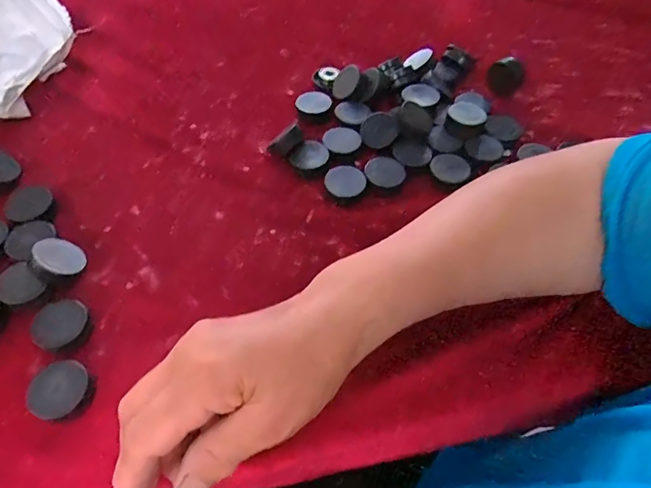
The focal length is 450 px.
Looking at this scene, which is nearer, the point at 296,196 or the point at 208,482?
the point at 208,482

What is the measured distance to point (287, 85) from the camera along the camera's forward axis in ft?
1.42

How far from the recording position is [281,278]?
1.052ft

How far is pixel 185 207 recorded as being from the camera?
13.83 inches

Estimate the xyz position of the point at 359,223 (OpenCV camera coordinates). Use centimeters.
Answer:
(2.6, -1.6, 34.0)

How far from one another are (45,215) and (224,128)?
16.0 centimetres

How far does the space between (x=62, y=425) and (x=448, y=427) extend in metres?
0.23

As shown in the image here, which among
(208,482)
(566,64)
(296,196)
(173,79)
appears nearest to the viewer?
(208,482)

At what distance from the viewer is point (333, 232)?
1.104 feet

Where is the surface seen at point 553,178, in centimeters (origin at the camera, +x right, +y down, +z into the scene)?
(15.2, -4.3, 29.6)

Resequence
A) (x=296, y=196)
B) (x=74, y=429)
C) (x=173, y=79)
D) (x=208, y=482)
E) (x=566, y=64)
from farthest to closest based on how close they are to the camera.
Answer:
(x=173, y=79), (x=566, y=64), (x=296, y=196), (x=74, y=429), (x=208, y=482)

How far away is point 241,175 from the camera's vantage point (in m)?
0.37

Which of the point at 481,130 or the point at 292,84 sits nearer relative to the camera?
the point at 481,130

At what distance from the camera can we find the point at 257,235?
338 mm

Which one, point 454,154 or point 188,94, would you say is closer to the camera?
point 454,154

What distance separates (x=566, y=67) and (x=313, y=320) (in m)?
0.34

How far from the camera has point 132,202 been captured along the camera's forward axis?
1.153 feet

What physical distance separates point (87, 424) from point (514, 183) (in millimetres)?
301

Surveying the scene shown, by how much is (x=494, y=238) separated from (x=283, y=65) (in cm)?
27.3

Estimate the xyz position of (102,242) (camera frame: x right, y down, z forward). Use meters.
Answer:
(-0.163, -0.001, 0.326)

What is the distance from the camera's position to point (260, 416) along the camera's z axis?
0.21 m

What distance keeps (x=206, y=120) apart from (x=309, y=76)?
11.0cm

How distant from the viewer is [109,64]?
1.508 ft
